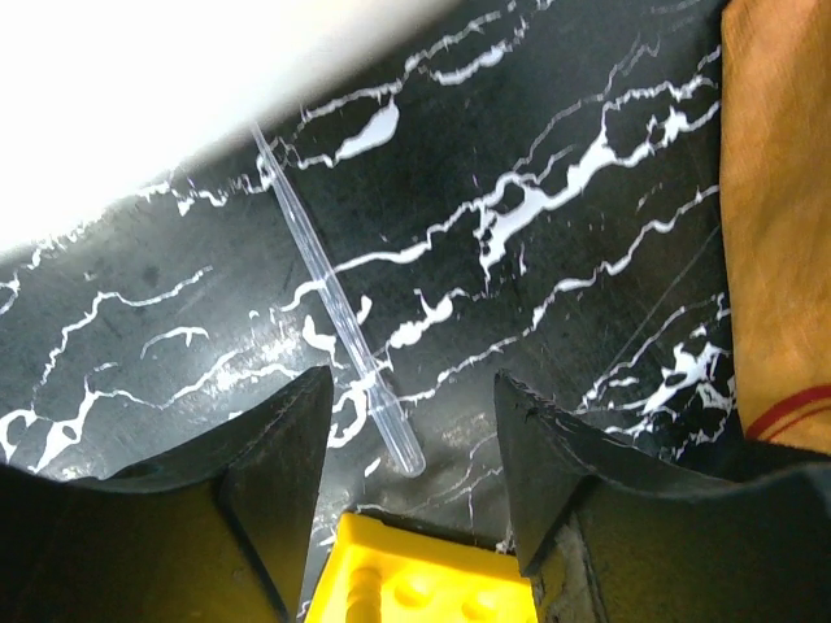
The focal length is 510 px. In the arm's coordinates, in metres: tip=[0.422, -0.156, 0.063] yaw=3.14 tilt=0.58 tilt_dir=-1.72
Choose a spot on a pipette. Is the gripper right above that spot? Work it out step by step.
Pipette: pixel (384, 408)
Where the gripper would land: (399, 329)
Gap right in the image: about -0.007 m
Gap up in the image: about -0.033 m
Image right, in the arm's axes = (cos(yaw), sin(yaw)) = (cos(3.14), sin(3.14)) = (-1.000, 0.002)
Image up, in the arm's axes = (-sin(yaw), cos(yaw)) = (-0.002, -1.000)
Move = gap right * image right + gap up * image up = -0.007 * (-1.000, 0.002) + (-0.033) * (-0.002, -1.000) = (0.007, 0.033) m
Goal = tip + move = (0.422, -0.156) + (0.007, 0.033) = (0.429, -0.123) m
Length of the move = sqrt(0.007^2 + 0.033^2) = 0.034 m
Lined up (within 0.02 m)? 0.034 >= 0.02, so no
